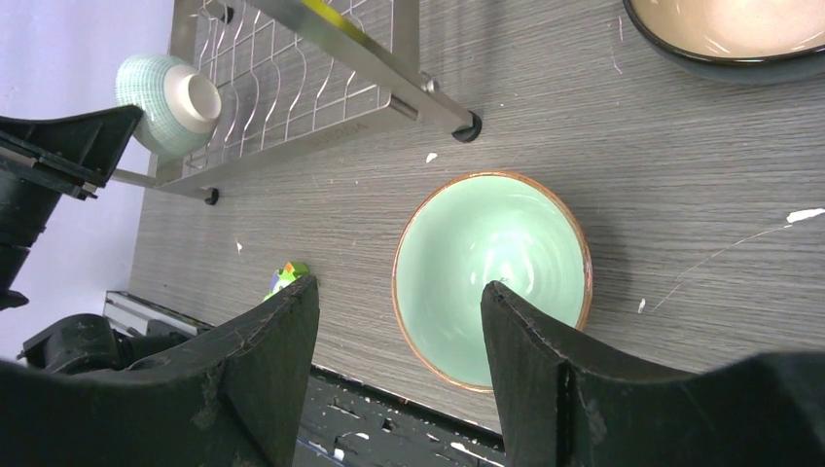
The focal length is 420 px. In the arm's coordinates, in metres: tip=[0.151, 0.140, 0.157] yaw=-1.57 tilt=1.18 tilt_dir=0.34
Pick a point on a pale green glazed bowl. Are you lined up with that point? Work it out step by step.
Pale green glazed bowl: at (493, 231)
Spot straight below the gripper: (550, 301)
Error right in the picture ≈ -0.024 m
Error up in the picture ≈ 0.043 m
Picture right, in the arm's axes = (cos(yaw), sin(yaw)) = (cos(-1.57), sin(-1.57)) = (0.001, -1.000)
Picture up, in the arm's axes = (-sin(yaw), cos(yaw)) = (1.000, 0.001)
Move = error right × picture right + error up × picture up = -0.024 × (0.001, -1.000) + 0.043 × (1.000, 0.001) = (0.043, 0.024) m
New position = tip + move = (0.151, 0.140) + (0.043, 0.024) = (0.194, 0.164) m
Distance to move = √(0.043² + 0.024²) = 0.049 m
Lined up (within 0.02 m)? 0.049 ≥ 0.02, so no
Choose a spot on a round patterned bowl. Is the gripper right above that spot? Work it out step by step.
Round patterned bowl: at (159, 83)
Spot straight below the gripper: (550, 301)
Error right in the picture ≈ -0.352 m
Error up in the picture ≈ 0.227 m
Picture right, in the arm's axes = (cos(yaw), sin(yaw)) = (cos(-1.57), sin(-1.57)) = (0.001, -1.000)
Picture up, in the arm's axes = (-sin(yaw), cos(yaw)) = (1.000, 0.001)
Move = error right × picture right + error up × picture up = -0.352 × (0.001, -1.000) + 0.227 × (1.000, 0.001) = (0.227, 0.352) m
New position = tip + move = (0.151, 0.140) + (0.227, 0.352) = (0.378, 0.492) m
Distance to move = √(0.227² + 0.352²) = 0.419 m
Lined up (within 0.02 m)? 0.419 ≥ 0.02, so no
